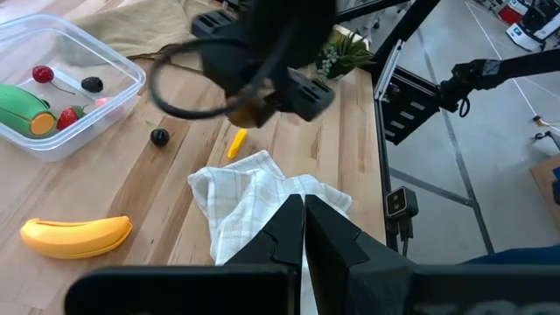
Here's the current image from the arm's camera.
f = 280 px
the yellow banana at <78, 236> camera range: 28.4 centimetres.
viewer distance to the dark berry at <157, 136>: 39.5 centimetres.
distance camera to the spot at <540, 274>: 3.5 centimetres.
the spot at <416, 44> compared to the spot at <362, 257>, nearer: The spot at <362, 257>.
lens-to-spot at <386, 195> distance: 52.3 centimetres.
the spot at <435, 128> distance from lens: 250.4 centimetres.
